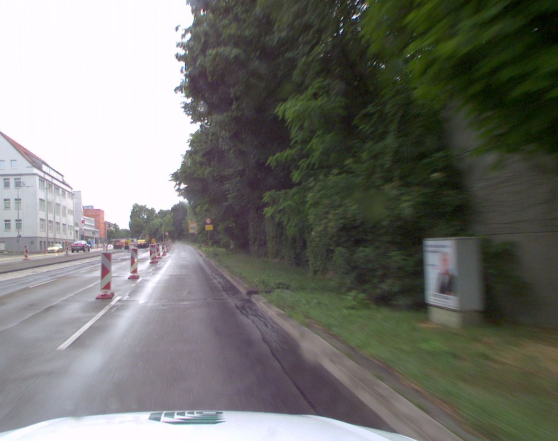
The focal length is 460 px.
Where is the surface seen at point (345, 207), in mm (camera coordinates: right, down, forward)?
(1255, -249, 10052)

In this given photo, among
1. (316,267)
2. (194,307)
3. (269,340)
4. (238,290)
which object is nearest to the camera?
(269,340)

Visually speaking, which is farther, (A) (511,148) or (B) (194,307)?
(B) (194,307)

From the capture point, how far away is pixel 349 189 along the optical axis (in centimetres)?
1051

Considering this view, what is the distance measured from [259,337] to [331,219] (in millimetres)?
3696

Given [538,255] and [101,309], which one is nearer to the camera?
[538,255]

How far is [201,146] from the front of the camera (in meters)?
26.7

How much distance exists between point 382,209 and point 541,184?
7.51ft

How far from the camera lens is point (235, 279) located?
1547 centimetres

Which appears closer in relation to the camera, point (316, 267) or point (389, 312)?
point (389, 312)

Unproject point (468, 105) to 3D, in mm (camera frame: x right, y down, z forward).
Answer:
(1957, -1220, 5573)

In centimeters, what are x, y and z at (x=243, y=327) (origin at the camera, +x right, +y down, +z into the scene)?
(-68, 186, 794)

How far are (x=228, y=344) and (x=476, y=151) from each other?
158 inches

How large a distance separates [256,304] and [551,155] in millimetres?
6478

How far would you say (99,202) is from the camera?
1194 cm

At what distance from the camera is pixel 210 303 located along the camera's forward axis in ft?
35.1

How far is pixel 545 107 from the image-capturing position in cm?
500

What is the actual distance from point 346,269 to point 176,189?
85.5 feet

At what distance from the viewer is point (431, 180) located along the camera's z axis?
31.7 ft

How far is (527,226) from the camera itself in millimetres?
8208

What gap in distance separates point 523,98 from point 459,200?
4091 mm

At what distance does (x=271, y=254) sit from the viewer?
2780cm

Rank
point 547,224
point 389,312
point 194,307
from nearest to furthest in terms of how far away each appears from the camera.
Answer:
point 547,224
point 389,312
point 194,307
